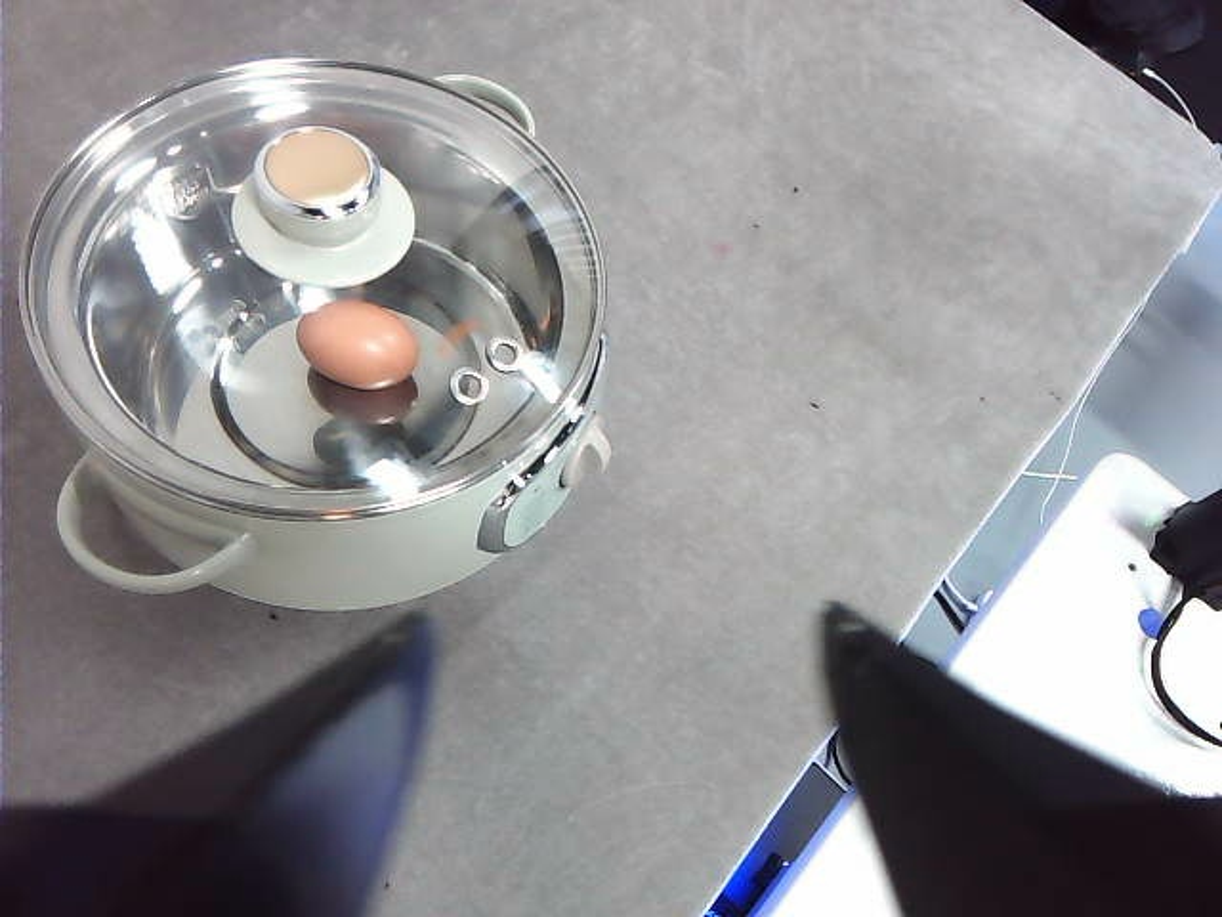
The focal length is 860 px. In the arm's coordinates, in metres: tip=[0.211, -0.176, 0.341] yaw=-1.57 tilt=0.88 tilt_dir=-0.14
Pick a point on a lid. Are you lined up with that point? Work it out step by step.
Lid: at (264, 191)
Going straight down, the gripper lands at: (512, 850)
Gap right in the picture ~ -0.116 m
Gap up in the picture ~ 0.208 m
Picture right, in the arm's axes = (cos(yaw), sin(yaw)) = (cos(-1.57), sin(-1.57)) = (0.001, -1.000)
Picture up, in the arm's axes = (-sin(yaw), cos(yaw)) = (1.000, 0.001)
Move = gap right * picture right + gap up * picture up = -0.116 * (0.001, -1.000) + 0.208 * (1.000, 0.001) = (0.208, 0.116) m
New position = tip + move = (0.211, -0.176) + (0.208, 0.116) = (0.419, -0.060) m
Distance to move = sqrt(0.208**2 + 0.116**2) = 0.238 m
Lined up (within 0.02 m)? 0.238 >= 0.02, so no
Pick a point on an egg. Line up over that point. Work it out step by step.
Egg: at (350, 339)
Going straight down, the gripper lands at: (512, 850)
Gap right in the picture ~ -0.096 m
Gap up in the picture ~ 0.216 m
Picture right, in the arm's axes = (cos(yaw), sin(yaw)) = (cos(-1.57), sin(-1.57)) = (0.001, -1.000)
Picture up, in the arm's axes = (-sin(yaw), cos(yaw)) = (1.000, 0.001)
Move = gap right * picture right + gap up * picture up = -0.096 * (0.001, -1.000) + 0.216 * (1.000, 0.001) = (0.216, 0.096) m
New position = tip + move = (0.211, -0.176) + (0.216, 0.096) = (0.427, -0.080) m
Distance to move = sqrt(0.216**2 + 0.096**2) = 0.236 m
Already lined up (within 0.02 m)? 0.236 >= 0.02, so no
